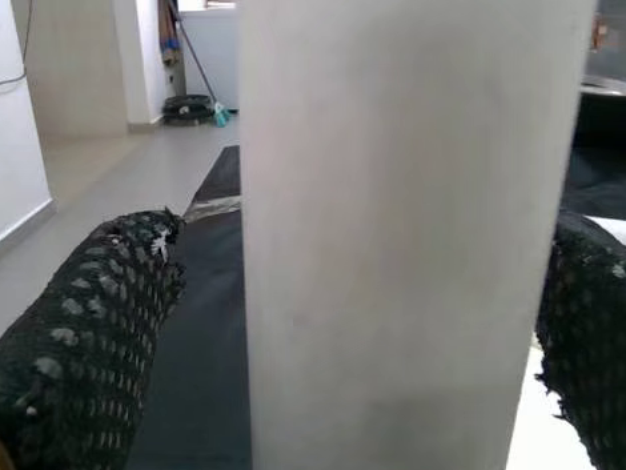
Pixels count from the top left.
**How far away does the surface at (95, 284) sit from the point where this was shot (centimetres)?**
Roughly 7.2 centimetres from the viewpoint.

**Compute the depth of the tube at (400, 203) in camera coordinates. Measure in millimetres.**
Estimated at 59 millimetres.

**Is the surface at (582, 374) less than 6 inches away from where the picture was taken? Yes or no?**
Yes.

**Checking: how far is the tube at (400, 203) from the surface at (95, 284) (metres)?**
Just about 0.042 metres.

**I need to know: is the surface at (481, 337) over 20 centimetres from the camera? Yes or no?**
No.

